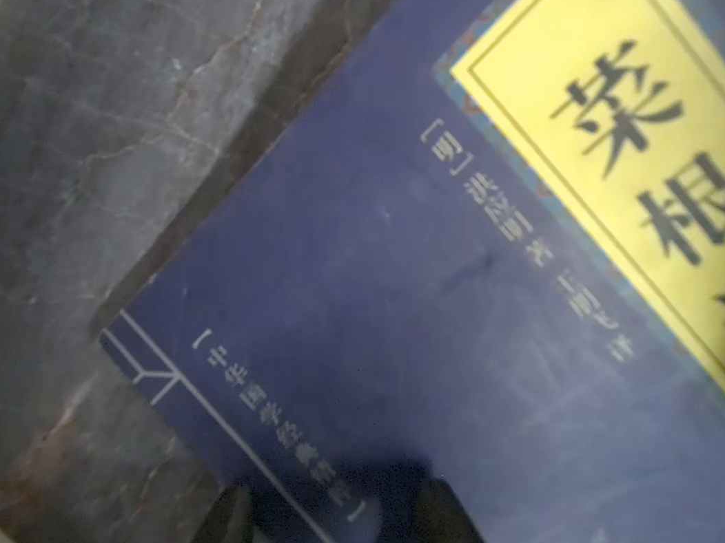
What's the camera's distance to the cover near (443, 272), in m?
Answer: 0.092 metres.
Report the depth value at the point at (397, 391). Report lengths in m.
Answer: 0.095 metres.
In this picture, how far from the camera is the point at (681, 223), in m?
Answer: 0.090 metres.
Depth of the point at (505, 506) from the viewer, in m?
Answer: 0.098 metres.
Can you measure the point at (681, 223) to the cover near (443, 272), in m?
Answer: 0.043 metres.
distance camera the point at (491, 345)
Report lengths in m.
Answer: 0.093 metres.
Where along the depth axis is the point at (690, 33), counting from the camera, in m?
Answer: 0.086 metres.
